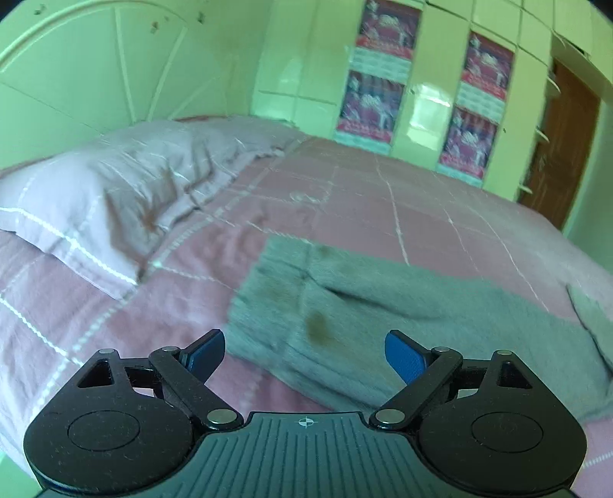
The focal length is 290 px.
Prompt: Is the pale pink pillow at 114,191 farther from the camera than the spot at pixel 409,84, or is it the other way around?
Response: The spot at pixel 409,84

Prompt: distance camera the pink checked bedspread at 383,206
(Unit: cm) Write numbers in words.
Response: Fifty-eight centimetres

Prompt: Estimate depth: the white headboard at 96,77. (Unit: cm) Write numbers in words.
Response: Forty-five centimetres

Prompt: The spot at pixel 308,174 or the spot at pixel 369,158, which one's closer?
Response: The spot at pixel 308,174

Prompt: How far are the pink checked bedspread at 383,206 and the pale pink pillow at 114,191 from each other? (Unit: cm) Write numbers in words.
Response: Fifty centimetres

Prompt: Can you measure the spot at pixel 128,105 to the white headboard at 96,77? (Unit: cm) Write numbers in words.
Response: Seventeen centimetres

